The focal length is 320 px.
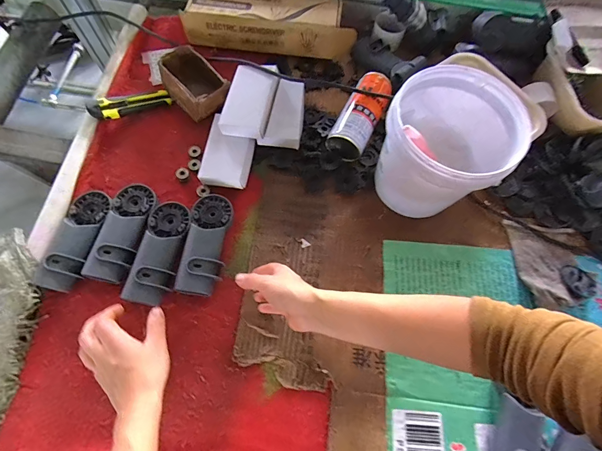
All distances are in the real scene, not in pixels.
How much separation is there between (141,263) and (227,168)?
0.664 ft

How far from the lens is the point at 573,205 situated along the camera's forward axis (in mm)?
566

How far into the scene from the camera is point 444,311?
312 millimetres

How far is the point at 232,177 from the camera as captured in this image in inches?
21.49

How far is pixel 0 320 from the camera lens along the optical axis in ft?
1.477

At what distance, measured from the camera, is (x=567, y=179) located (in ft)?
1.902

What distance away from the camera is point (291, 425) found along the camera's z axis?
444mm

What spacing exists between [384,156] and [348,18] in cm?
44.4

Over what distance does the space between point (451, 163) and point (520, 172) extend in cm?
13.4

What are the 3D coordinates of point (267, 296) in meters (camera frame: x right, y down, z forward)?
(-0.040, 0.085, 0.392)

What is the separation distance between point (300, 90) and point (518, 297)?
0.505 meters

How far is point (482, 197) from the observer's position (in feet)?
1.904

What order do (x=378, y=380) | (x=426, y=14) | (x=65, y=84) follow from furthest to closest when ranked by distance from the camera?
(x=65, y=84) > (x=426, y=14) > (x=378, y=380)

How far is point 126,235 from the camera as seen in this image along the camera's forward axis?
0.496m

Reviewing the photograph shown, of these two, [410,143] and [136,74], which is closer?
[410,143]

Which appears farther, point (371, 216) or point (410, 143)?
point (371, 216)

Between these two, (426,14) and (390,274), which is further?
(426,14)

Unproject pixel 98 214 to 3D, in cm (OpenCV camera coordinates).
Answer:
(-32.3, -1.7, 51.9)

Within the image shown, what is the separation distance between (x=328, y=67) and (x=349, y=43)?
0.191ft

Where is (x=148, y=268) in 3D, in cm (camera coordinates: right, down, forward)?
(-22.1, 6.3, 47.2)

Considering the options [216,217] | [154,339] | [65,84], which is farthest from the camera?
[65,84]

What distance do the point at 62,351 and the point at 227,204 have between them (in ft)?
1.021

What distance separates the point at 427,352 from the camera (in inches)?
12.87
